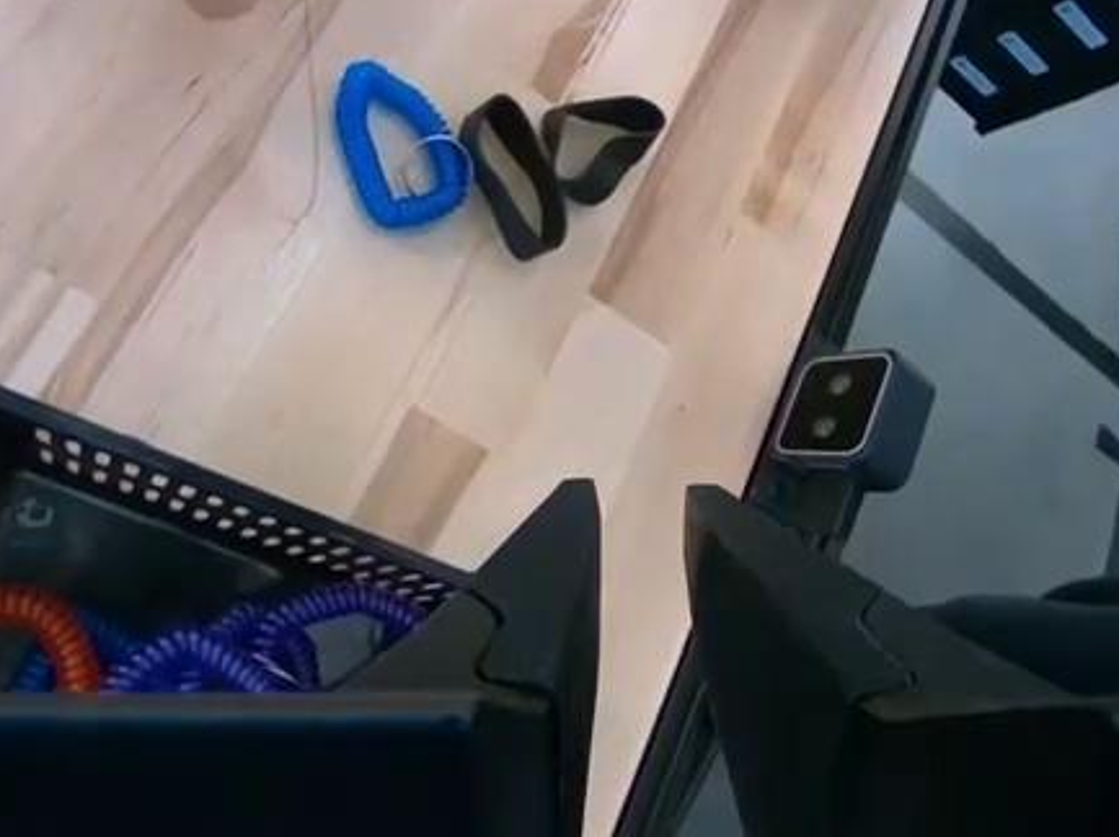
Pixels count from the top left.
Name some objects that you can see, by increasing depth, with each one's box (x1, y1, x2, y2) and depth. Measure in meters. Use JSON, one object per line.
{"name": "blue spiral wristband", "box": [251, 584, 424, 687], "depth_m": 0.231}
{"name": "blue spiral wristband", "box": [207, 602, 318, 685], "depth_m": 0.236}
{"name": "blue spiral wristband", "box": [333, 59, 470, 230], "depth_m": 0.277}
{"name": "black band", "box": [457, 93, 569, 261], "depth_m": 0.288}
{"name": "small square camera", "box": [773, 351, 936, 491], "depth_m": 0.299}
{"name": "black band", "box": [540, 96, 667, 207], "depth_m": 0.314}

